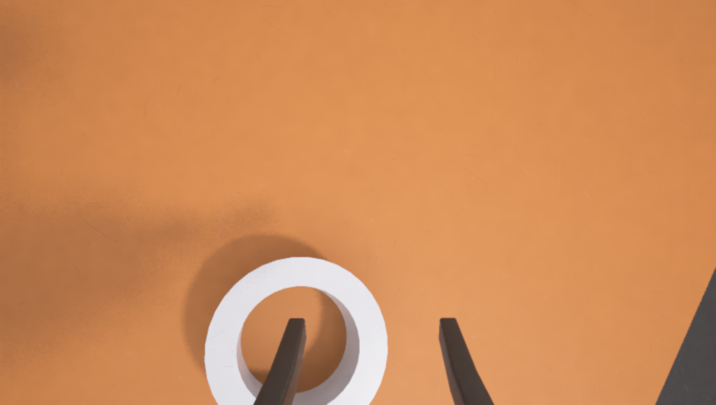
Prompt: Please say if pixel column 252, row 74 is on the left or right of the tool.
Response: I'd say left.

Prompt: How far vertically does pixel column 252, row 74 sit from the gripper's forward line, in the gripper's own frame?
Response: Pixel column 252, row 74 is 72 mm up.

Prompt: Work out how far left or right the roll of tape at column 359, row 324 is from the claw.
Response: About 7 mm left.

